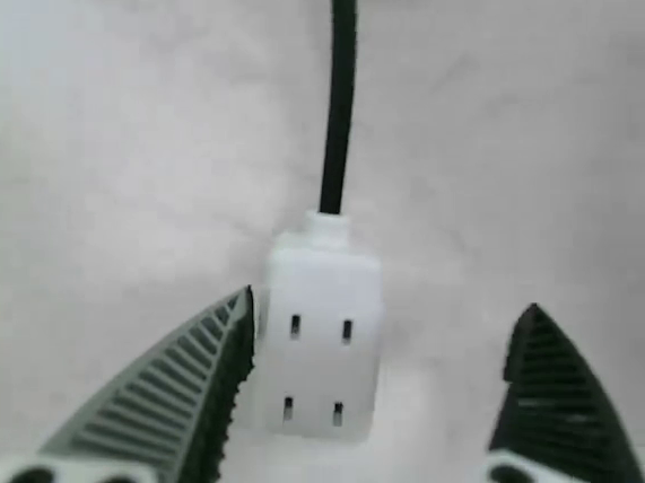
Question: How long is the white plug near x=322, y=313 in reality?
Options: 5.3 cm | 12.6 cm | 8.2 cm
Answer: 5.3 cm

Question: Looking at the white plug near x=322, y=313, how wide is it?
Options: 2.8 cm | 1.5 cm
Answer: 2.8 cm

